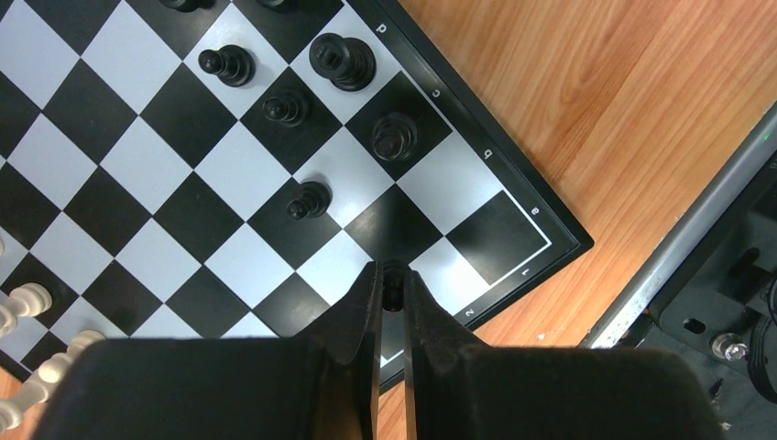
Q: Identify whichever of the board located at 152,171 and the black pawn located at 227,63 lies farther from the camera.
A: The board sits farther back.
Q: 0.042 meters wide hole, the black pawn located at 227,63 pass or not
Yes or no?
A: Yes
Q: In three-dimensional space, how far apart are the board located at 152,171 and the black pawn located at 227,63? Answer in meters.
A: Approximately 0.065 meters.
